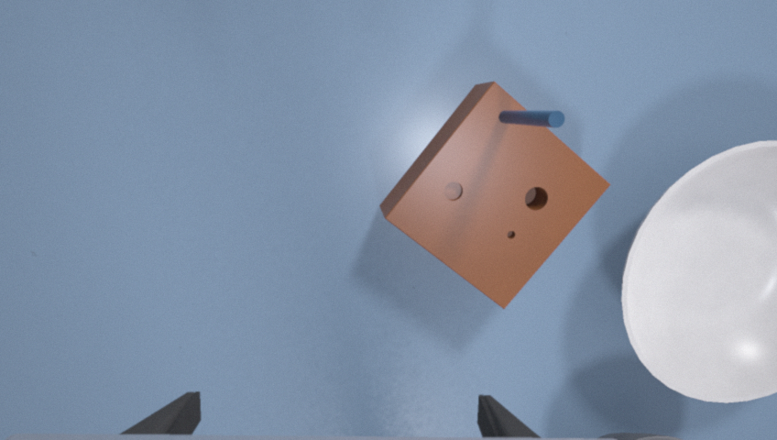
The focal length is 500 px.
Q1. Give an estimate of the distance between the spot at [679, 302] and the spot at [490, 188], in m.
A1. Around 0.16 metres.

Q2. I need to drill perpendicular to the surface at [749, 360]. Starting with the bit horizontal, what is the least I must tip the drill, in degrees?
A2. Around 41°.

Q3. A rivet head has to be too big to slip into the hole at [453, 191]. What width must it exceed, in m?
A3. Around 0.01 metres.

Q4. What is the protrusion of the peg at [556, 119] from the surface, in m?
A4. Around 0.06 metres.

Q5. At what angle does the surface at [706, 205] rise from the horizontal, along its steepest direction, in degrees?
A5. Around 2°.

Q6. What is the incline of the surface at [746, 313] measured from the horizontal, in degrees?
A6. Around 32°.

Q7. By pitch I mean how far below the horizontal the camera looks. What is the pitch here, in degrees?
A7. Around 76°.

